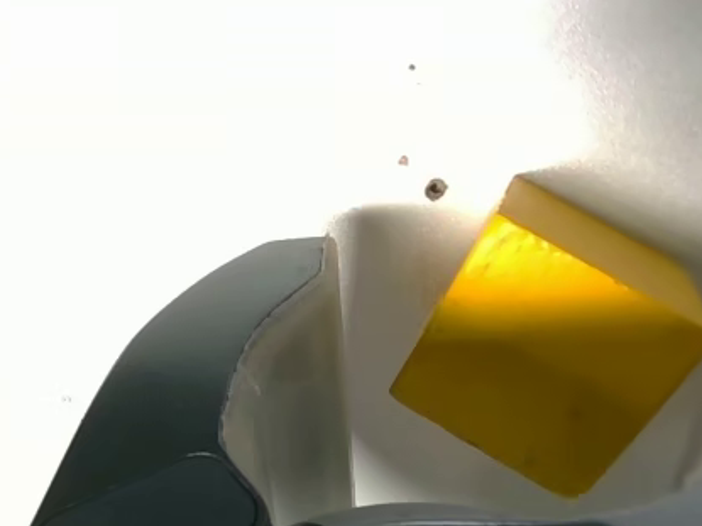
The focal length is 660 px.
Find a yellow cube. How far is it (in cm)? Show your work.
Pixel: (565, 330)
Endpoints: (454, 281), (660, 406)
Apparent span = √((660 − 454)² + (406 − 281)²) = 241 px
Physical span ≈ 4.0 cm
Distance = focal length × physical span / apparent span = 660 × 4.0 / 241 = 11.0 cm
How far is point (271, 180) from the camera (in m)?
0.161
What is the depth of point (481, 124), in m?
0.140
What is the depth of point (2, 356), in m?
0.213
